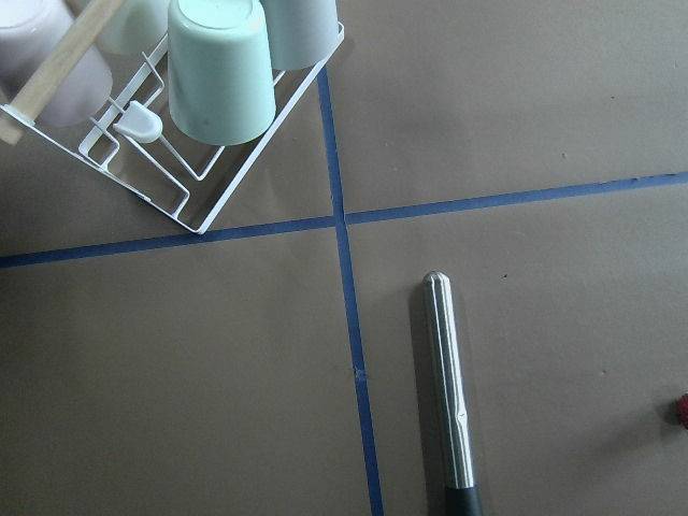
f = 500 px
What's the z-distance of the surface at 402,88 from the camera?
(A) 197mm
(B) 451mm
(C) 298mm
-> (B) 451mm
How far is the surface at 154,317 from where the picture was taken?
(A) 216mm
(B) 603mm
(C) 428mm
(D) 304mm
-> (C) 428mm
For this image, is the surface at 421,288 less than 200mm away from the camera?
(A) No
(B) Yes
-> (A) No
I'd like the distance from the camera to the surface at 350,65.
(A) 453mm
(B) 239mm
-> (A) 453mm
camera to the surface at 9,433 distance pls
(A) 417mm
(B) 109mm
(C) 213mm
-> (A) 417mm
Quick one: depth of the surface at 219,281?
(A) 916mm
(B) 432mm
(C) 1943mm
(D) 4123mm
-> (B) 432mm
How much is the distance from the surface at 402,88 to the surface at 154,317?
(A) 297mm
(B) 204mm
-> (A) 297mm
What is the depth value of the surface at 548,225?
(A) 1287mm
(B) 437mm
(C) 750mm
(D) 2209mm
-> (B) 437mm
